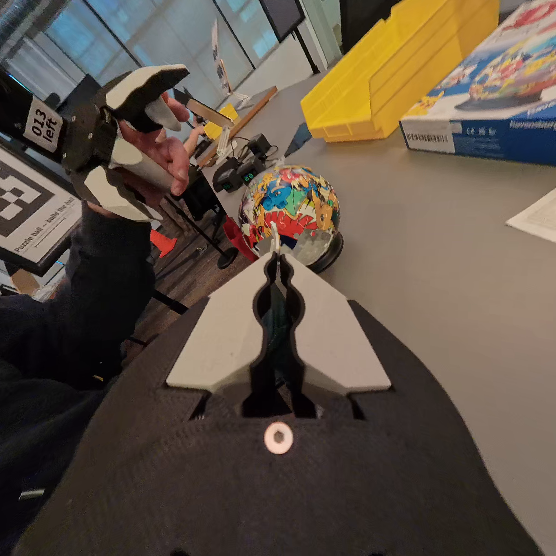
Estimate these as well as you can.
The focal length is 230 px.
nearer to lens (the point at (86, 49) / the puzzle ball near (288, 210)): The puzzle ball near (288, 210).
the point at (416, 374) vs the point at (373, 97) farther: The point at (373, 97).
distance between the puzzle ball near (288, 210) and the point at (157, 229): 460.2 centimetres.
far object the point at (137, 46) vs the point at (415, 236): The point at (137, 46).
